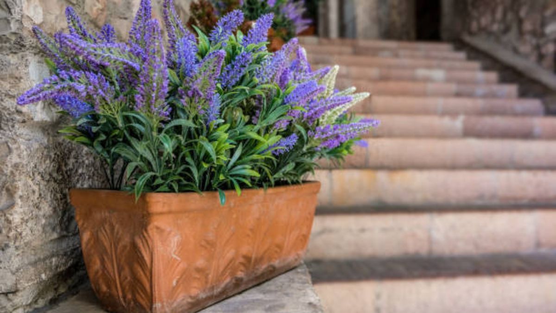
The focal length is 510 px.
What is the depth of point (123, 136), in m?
0.909
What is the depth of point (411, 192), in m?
1.993
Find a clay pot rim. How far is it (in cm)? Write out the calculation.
Location: (185, 199)
Edge pixels: (72, 201), (319, 190)
Apparent span = √((319 - 72)² + (201 - 190)²) = 247 px
Actual span ≈ 43.7 cm
Distance = focal length × actual span / apparent span = 510 × 43.7 / 247 = 90.2 cm
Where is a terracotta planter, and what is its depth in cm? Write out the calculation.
Location: (190, 244)
Edge pixels: (83, 255), (310, 229)
Apparent span = √((310 - 83)² + (255 - 229)²) = 228 px
Actual span ≈ 41.4 cm
Distance = focal length × actual span / apparent span = 510 × 41.4 / 228 = 92.6 cm
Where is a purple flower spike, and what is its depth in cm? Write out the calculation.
Location: (153, 74)
Edge pixels: (153, 114), (154, 19)
Apparent span = √((154 - 153)² + (114 - 19)²) = 95 px
Actual span ≈ 15.3 cm
Distance = focal length × actual span / apparent span = 510 × 15.3 / 95 = 82.1 cm
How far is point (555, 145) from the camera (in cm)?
238.0
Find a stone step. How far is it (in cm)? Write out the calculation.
Location: (448, 105)
Edge pixels: (353, 107), (543, 107)
Apparent span = 543 - 353 = 190 px
Actual span ≈ 104.8 cm
Distance = focal length × actual span / apparent span = 510 × 104.8 / 190 = 281.3 cm
